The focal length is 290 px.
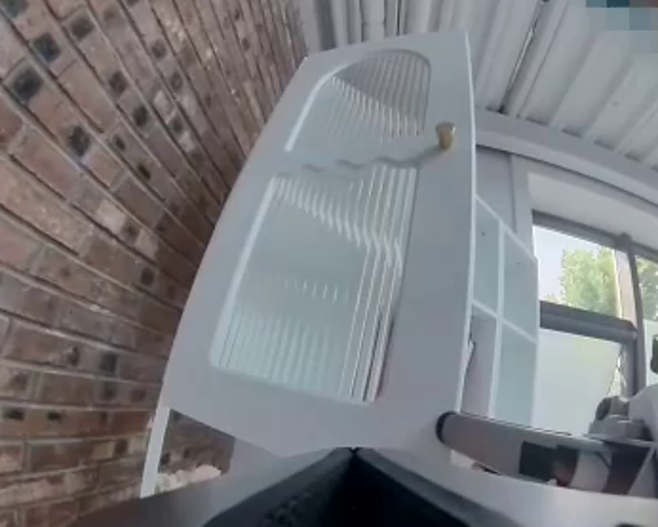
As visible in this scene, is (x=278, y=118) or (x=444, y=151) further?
(x=278, y=118)

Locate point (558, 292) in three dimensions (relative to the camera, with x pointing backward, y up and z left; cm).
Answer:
(-141.0, -13.5, -137.0)

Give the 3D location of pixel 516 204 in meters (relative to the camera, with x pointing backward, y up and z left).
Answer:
(-1.293, 0.328, -0.943)

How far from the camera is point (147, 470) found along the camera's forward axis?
25.6 cm

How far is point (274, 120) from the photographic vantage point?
43.9 cm

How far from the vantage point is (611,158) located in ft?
4.09

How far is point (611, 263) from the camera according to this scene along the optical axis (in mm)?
1437

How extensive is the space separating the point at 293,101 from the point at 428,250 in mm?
350

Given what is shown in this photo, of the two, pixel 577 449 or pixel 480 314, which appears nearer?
pixel 577 449

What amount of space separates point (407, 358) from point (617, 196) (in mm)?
2046

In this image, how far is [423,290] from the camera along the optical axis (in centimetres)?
22.5

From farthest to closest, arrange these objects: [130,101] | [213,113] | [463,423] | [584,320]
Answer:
[584,320]
[213,113]
[130,101]
[463,423]

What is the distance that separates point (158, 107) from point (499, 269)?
897 millimetres

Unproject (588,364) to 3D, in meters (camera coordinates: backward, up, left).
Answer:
(-1.213, -0.546, -1.505)

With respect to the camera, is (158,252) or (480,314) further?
(480,314)

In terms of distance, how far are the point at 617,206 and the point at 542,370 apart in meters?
1.14

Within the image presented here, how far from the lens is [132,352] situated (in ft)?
1.68

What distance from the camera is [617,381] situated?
114.8 centimetres

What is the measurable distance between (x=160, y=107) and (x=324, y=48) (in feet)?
3.01

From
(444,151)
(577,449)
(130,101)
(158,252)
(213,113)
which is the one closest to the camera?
(577,449)

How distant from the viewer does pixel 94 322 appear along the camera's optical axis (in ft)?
1.39

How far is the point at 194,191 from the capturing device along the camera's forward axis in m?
0.66

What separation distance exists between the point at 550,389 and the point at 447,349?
5.339 feet
